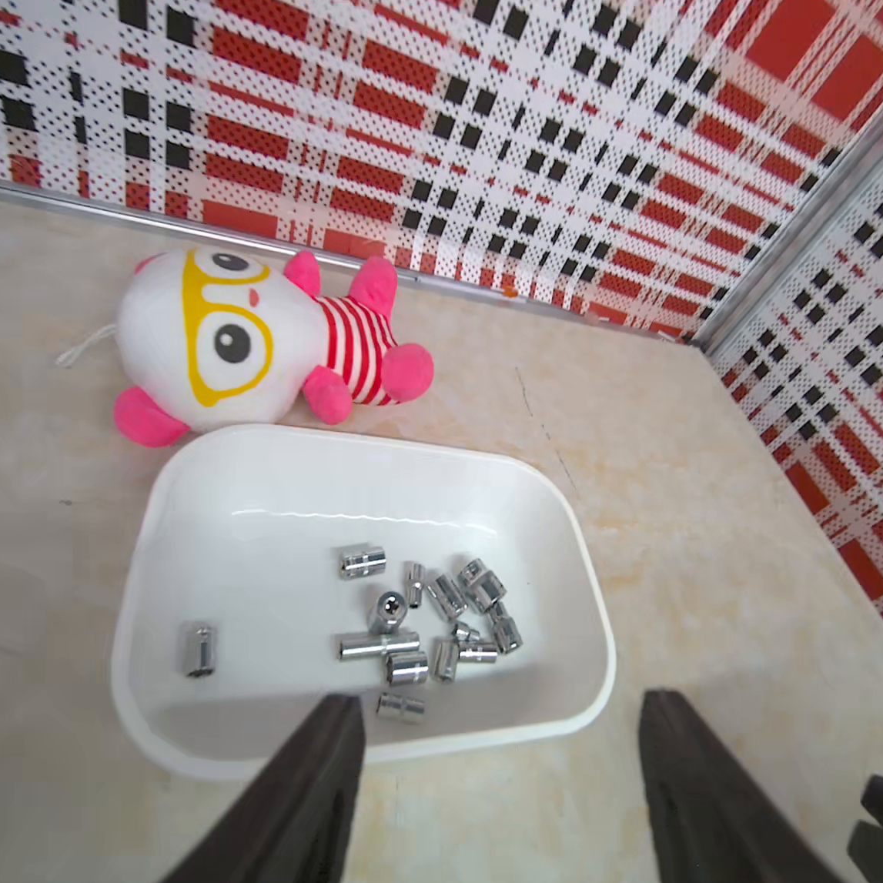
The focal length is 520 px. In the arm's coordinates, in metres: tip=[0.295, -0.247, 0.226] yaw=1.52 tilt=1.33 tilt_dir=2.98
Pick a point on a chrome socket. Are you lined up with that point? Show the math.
Chrome socket: at (354, 644)
Spot straight below the gripper: below the image
Error right in the image ≈ 0.006 m
Error up in the image ≈ 0.106 m
Image right, in the arm's axes = (cos(yaw), sin(yaw)) = (cos(1.52), sin(1.52)) = (0.051, 0.999)
Image up, in the arm's axes = (-sin(yaw), cos(yaw)) = (-0.999, 0.051)
Move = error right · image right + error up · image up = 0.006 · (0.051, 0.999) + 0.106 · (-0.999, 0.051) = (-0.106, 0.011) m
New position = tip + move = (0.295, -0.247) + (-0.106, 0.011) = (0.189, -0.236) m
Distance to move = √((-0.106)² + 0.011²) = 0.107 m
Lined up (within 0.02 m)? 0.107 ≥ 0.02, so no
